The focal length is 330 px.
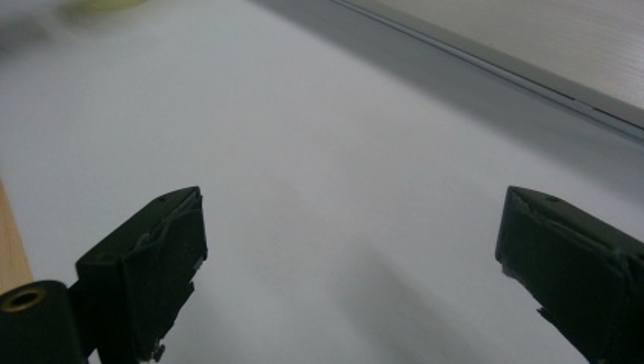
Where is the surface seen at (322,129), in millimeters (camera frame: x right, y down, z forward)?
(1, -31, 199)

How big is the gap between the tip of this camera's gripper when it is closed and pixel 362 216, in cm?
5.4

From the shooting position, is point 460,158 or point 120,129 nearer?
point 460,158

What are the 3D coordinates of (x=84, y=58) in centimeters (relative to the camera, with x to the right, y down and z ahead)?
(-19.6, -10.2, 27.0)

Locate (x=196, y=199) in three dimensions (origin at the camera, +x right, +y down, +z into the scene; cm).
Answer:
(-3.3, 0.5, 8.7)

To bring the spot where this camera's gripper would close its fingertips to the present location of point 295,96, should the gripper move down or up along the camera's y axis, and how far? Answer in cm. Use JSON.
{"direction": "up", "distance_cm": 6.3}

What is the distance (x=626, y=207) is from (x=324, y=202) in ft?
0.461

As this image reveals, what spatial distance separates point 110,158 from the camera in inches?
8.07

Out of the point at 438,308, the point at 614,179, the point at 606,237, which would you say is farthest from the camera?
the point at 614,179

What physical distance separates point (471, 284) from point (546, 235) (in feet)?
0.249

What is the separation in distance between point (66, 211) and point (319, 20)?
0.721 ft

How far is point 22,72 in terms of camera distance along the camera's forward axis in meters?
0.267

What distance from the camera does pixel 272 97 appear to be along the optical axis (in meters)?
0.219

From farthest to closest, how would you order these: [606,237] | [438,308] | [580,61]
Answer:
[580,61] → [438,308] → [606,237]

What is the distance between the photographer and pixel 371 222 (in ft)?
0.530

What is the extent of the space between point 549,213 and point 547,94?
15.1 cm

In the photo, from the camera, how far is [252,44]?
25.6 centimetres

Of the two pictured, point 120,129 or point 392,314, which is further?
point 120,129

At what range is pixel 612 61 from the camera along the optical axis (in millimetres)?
183

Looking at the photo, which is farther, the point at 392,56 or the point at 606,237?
the point at 392,56

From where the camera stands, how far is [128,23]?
29.5 cm

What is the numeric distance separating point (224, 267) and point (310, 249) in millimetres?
42

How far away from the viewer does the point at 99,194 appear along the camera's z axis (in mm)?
190

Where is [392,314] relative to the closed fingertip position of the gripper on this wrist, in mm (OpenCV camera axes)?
(21, 49, 25)

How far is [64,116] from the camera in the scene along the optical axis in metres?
0.232

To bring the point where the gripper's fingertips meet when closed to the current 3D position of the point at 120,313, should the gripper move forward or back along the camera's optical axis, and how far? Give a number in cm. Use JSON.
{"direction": "back", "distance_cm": 5.1}

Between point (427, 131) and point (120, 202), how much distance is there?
179 millimetres
